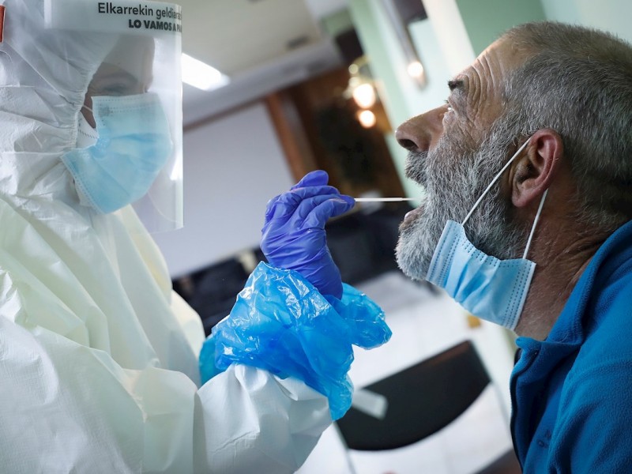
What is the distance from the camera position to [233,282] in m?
6.59

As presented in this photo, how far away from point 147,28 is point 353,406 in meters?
1.63

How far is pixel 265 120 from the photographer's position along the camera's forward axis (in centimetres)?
901

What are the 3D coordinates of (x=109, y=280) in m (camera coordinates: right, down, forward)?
(-0.46, 0.10, 1.28)

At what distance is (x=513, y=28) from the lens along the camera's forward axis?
44.2 inches

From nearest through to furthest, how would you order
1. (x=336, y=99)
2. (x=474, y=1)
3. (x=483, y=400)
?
(x=474, y=1)
(x=483, y=400)
(x=336, y=99)

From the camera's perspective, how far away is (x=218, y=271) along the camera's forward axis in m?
8.25

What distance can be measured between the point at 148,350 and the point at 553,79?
1.00m

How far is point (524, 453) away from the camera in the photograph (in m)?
1.15

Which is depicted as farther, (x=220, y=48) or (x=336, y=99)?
(x=336, y=99)

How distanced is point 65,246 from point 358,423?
1.44m

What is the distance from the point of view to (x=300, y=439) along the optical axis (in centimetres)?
116

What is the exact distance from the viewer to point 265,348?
45.3 inches

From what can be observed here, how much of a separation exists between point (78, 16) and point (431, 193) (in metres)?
0.80

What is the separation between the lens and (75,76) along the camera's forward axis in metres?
1.22

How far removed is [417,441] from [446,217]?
1385 millimetres

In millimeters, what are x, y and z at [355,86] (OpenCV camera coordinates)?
(413, -1557, 5969)

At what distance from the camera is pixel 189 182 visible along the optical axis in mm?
8750

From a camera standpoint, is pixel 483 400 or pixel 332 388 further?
pixel 483 400

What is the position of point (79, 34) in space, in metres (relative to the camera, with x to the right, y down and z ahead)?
(-0.49, -0.42, 1.19)

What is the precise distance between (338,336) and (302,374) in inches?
4.6

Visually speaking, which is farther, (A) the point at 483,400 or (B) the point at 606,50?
(A) the point at 483,400

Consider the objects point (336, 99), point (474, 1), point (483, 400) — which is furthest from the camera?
point (336, 99)
